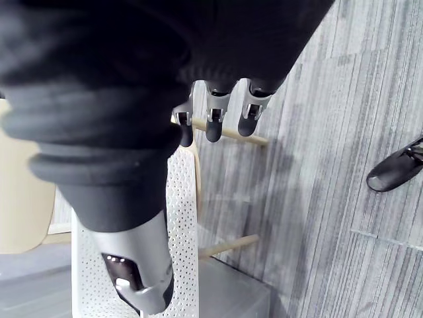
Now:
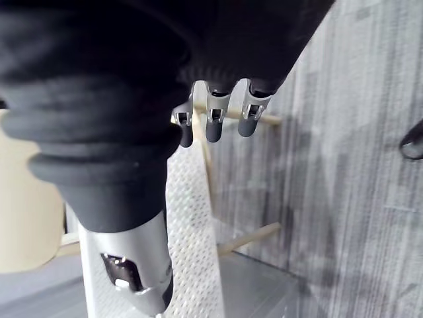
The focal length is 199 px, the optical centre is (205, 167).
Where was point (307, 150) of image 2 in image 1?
[288, 172]
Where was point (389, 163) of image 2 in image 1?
[357, 192]
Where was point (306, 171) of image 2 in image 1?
[286, 190]
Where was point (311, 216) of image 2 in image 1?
[287, 232]
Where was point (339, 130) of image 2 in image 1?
[317, 157]
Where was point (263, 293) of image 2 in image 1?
[236, 300]
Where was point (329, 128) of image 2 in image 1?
[308, 155]
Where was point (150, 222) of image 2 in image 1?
on the gripper
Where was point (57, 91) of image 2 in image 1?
on the gripper
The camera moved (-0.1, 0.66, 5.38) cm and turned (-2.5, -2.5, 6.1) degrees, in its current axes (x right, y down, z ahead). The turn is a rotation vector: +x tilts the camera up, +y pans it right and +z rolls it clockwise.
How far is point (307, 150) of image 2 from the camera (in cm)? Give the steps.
In image 1: (288, 172)
Lens distortion: small
With the camera's turn undone = (288, 172) rotated by (2.5, 2.5, -6.1) degrees = (298, 154)
Shift in x = 298 - 307 = -9 px, too small to triangulate
Estimated depth ~ 61.1 cm
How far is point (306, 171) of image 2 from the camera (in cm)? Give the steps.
In image 1: (286, 190)
Lens distortion: small
With the camera's turn undone = (286, 190) rotated by (2.5, 2.5, -6.1) degrees = (298, 172)
Shift in x = 298 - 306 = -8 px, too small to triangulate
Estimated depth ~ 61.8 cm
